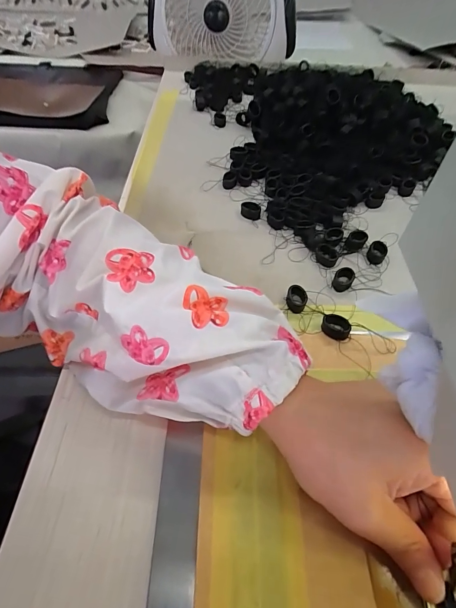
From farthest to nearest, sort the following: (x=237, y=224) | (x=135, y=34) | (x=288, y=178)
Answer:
(x=135, y=34) → (x=288, y=178) → (x=237, y=224)

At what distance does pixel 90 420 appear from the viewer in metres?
0.21

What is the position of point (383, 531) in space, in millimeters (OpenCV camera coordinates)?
(70, 102, 154)

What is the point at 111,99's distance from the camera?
2.198 ft

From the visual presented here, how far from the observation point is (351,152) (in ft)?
1.23

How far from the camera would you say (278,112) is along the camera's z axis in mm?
412

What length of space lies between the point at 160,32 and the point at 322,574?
709 millimetres

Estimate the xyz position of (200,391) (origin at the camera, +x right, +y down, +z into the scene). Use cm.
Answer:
(-1.4, 4.4, 17.4)

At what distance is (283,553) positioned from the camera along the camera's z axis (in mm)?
171

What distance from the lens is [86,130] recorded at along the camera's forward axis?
0.60 metres

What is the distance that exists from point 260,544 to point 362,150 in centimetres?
37.8

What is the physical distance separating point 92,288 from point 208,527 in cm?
14.3

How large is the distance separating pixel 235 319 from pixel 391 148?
0.33 metres

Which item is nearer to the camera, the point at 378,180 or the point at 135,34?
the point at 378,180

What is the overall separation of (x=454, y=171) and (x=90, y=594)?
0.23 m

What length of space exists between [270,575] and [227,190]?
0.32m

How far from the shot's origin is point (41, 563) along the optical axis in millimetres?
169

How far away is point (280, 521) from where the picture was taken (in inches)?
7.09

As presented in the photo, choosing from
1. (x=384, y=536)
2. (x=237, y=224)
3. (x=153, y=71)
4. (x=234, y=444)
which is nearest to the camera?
(x=384, y=536)

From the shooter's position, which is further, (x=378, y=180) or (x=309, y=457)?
(x=378, y=180)

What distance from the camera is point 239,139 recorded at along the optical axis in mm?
404

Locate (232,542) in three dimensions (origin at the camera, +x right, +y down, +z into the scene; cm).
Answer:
(0.2, 12.0, 17.3)

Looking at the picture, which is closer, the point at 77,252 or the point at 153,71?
the point at 77,252
